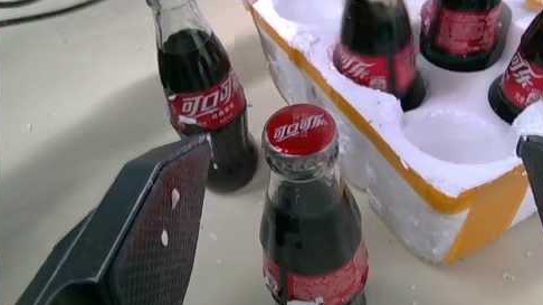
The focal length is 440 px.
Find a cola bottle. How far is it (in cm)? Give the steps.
Position in the image: (310, 235)
Edge pixels: (261, 232), (361, 225)
Apparent span = √((361 - 261)² + (232 - 225)²) = 100 px
Physical span ≈ 4.7 cm
Depth = focal length · physical span / apparent span = 440 · 4.7 / 100 = 20.7 cm
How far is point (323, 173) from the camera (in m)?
0.176
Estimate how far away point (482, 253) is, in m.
0.303
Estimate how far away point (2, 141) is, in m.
0.418
